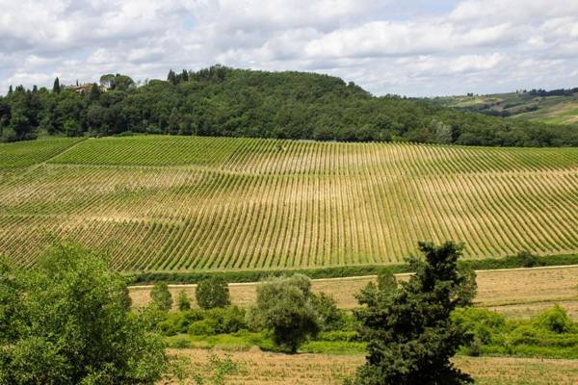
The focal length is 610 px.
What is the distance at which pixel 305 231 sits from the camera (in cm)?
7138

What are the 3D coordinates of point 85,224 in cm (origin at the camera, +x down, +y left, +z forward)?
(406, 2562, 7631)

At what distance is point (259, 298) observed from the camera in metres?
36.6

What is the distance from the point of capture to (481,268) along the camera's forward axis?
187 ft

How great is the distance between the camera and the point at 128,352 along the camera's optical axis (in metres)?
19.5

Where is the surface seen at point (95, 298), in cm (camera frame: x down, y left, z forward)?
(329, 598, 1878)

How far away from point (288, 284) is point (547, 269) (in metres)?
29.9

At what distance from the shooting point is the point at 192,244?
225 feet

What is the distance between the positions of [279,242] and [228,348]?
3307cm

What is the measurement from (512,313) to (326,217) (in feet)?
115

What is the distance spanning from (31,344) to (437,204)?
2654 inches

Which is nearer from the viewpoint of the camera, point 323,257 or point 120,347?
point 120,347

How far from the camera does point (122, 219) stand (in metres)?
77.3

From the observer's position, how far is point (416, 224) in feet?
236

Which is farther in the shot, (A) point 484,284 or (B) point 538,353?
(A) point 484,284

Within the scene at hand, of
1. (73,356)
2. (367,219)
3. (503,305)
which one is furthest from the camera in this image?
(367,219)

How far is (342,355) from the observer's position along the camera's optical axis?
33906 mm

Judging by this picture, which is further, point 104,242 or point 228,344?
point 104,242

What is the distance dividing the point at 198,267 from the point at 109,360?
143 ft

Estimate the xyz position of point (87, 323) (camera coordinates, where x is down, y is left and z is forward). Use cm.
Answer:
(404, 620, 1866)

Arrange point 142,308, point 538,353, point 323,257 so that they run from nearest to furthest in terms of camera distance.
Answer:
1. point 142,308
2. point 538,353
3. point 323,257

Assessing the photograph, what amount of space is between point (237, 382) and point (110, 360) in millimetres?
10027

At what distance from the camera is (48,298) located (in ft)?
60.7
